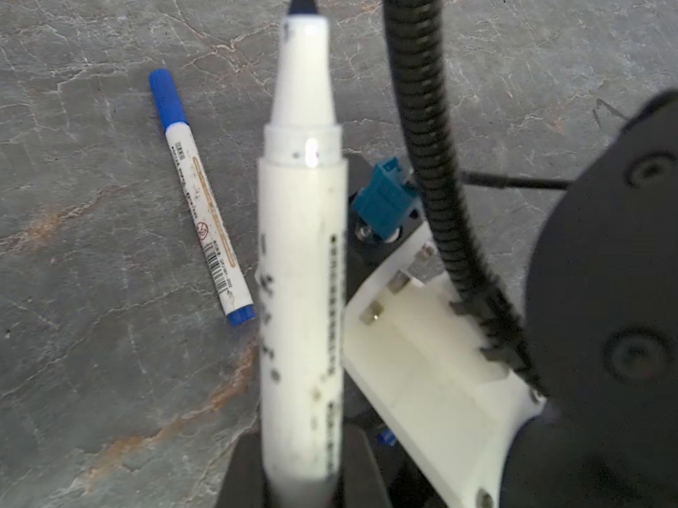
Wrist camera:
What distance separates the capped pen at pixel 200,201 from the camera, in inches? Roughly is fine. -> 9in
How far apart are the capped pen at pixel 200,201 and the spot at 556,134 in real space, point to point, in inches? Roughly is fine. -> 12in
I need to know which is nearer the camera, the uncapped pen at pixel 300,293 or the spot at 619,78. -> the uncapped pen at pixel 300,293
Does the spot at 556,134 lie farther from the camera than the spot at 430,384? Reply YES or NO. -> YES
Which is the closer of the two, the spot at 275,366 or the spot at 22,375? -> the spot at 275,366
